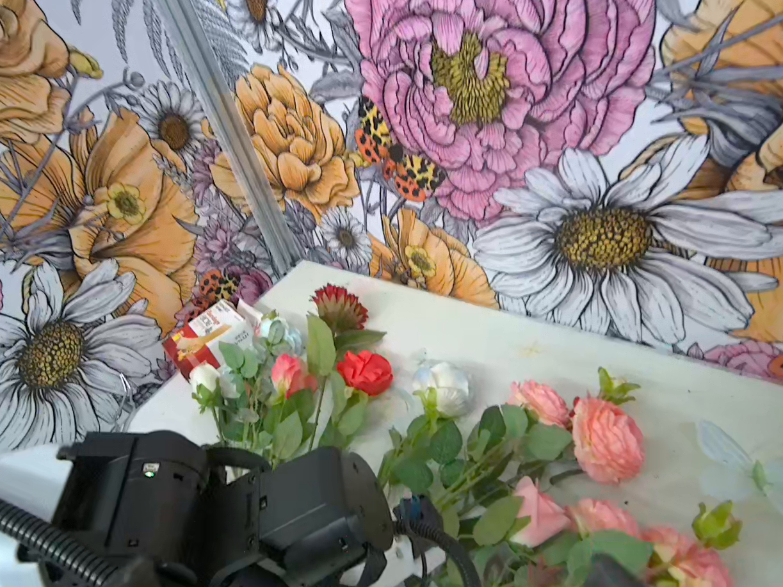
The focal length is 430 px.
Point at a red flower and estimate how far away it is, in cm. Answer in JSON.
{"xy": [364, 369], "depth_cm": 57.8}
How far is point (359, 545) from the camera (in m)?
0.25
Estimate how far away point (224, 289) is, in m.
0.85
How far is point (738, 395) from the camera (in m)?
0.47
